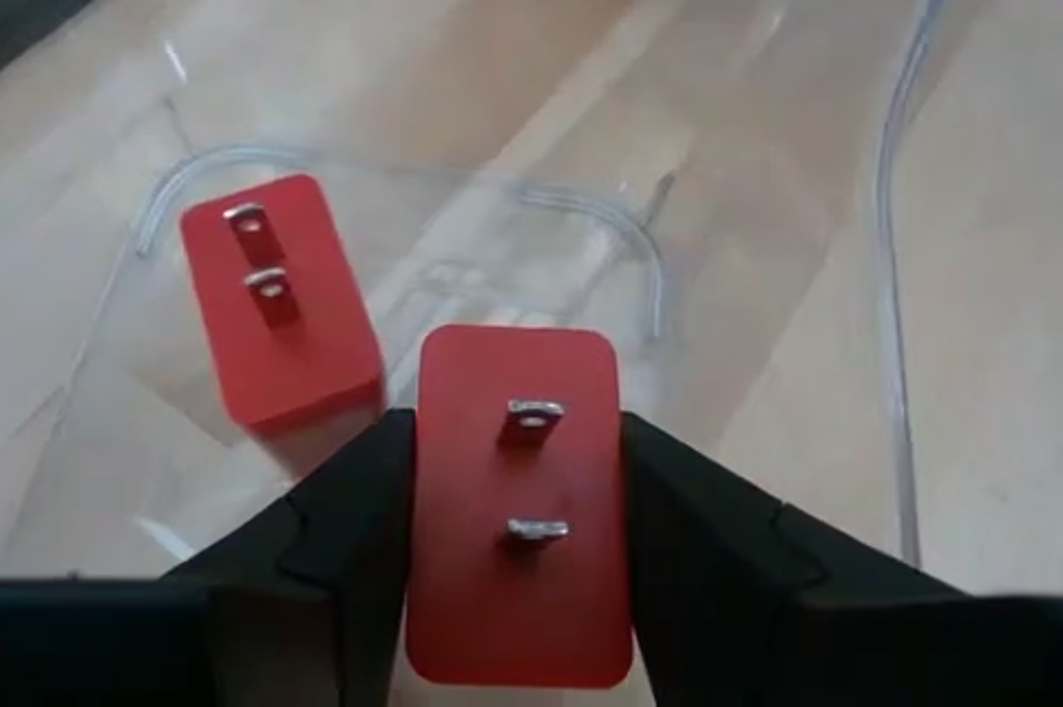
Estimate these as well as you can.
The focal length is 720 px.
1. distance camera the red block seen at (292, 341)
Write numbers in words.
Five inches
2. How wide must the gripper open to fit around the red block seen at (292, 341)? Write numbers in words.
One inch
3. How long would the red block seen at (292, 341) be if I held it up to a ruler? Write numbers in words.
Two inches
